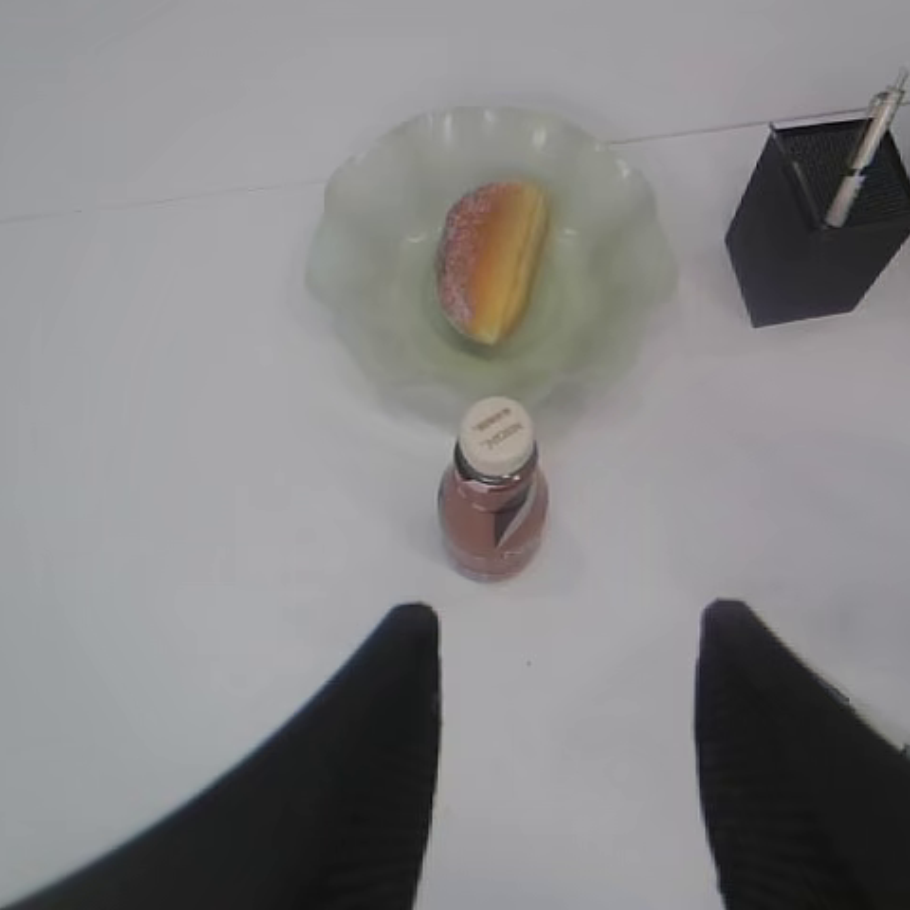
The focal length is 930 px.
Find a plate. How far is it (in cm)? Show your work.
Location: (609, 270)
Edge pixels: (352, 350), (635, 171)
Span in the image = sqrt((635 - 352)^2 + (350 - 171)^2) = 335 px
Real span: about 21.3 cm
Distance = focal length * real span / span in the image = 930 * 21.3 / 335 = 59.1 cm
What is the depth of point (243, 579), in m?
0.524
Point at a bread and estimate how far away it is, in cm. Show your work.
Location: (490, 251)
Edge pixels: (472, 337), (505, 183)
Span in the image = sqrt((505 - 472)^2 + (337 - 183)^2) = 157 px
Real span: about 10.1 cm
Distance = focal length * real span / span in the image = 930 * 10.1 / 157 = 59.8 cm
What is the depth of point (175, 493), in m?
0.541
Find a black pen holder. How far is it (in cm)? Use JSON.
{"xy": [802, 266], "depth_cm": 54.5}
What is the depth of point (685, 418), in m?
0.583
